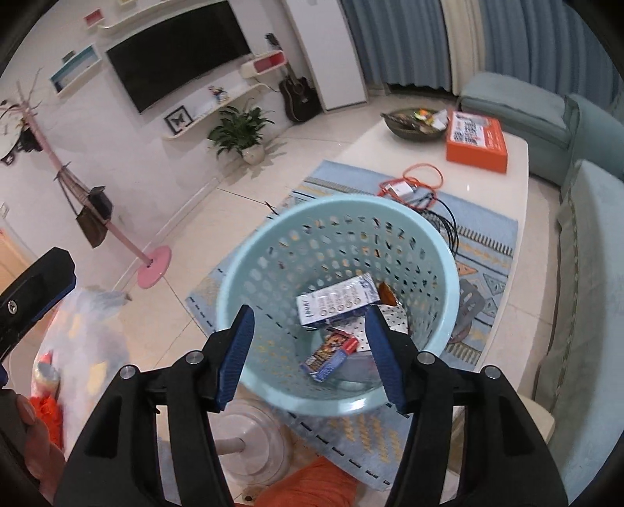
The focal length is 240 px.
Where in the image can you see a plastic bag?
[90,335]

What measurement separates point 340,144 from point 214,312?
1568mm

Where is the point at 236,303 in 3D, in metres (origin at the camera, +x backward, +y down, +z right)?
(-0.283, 0.062, -0.093)

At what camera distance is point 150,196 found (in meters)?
1.492

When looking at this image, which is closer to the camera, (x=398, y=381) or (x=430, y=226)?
(x=398, y=381)

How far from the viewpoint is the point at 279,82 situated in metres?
1.891

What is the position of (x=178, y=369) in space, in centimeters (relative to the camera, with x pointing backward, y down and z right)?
(-6.4, 3.9, -4.4)

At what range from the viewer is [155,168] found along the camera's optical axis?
1.437 metres

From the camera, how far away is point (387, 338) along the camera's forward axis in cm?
9.1

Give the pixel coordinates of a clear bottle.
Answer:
(359, 369)

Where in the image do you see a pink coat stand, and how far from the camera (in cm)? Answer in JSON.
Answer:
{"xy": [154, 267], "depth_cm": 146.0}

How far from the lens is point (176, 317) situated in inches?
45.47

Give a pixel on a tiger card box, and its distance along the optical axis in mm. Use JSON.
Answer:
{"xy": [330, 353], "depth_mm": 357}

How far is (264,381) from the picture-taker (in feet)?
0.660

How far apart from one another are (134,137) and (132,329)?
1.327m

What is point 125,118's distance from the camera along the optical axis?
1.087 m

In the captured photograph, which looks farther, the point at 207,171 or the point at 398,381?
the point at 207,171

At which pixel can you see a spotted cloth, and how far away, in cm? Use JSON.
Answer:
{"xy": [392, 316], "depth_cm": 36.9}

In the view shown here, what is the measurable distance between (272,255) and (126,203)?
1.689m

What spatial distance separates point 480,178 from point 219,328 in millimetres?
790

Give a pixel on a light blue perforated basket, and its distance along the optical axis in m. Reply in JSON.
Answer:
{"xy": [234, 281], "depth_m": 0.293}

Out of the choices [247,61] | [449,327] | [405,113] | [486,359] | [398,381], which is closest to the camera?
[398,381]

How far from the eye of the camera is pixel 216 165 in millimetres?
1826
